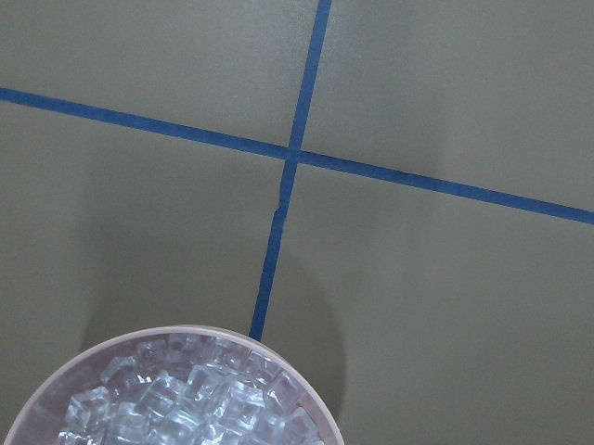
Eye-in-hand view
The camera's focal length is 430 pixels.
point (374,43) depth (from camera):
35 centimeters
point (85,261) distance from lens:
33 centimeters
point (271,49) camera range:
34 centimeters
point (331,104) depth (from camera):
34 centimeters
straight-line distance point (453,155) to point (539,159):
7 centimeters
